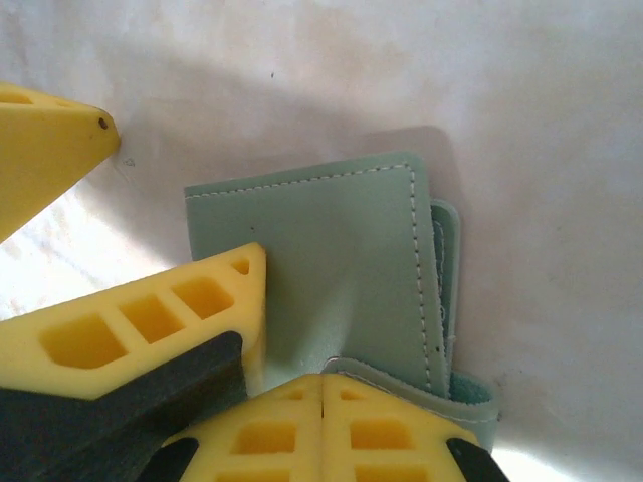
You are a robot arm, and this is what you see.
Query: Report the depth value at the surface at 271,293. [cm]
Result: 10.6 centimeters
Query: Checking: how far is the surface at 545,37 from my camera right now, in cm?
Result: 7.4 centimeters
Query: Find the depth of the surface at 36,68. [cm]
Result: 16.8 centimeters
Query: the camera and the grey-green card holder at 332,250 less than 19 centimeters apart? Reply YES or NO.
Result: YES
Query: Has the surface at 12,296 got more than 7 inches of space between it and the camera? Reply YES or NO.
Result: YES
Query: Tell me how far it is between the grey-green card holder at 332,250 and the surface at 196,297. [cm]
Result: 3.2 centimeters
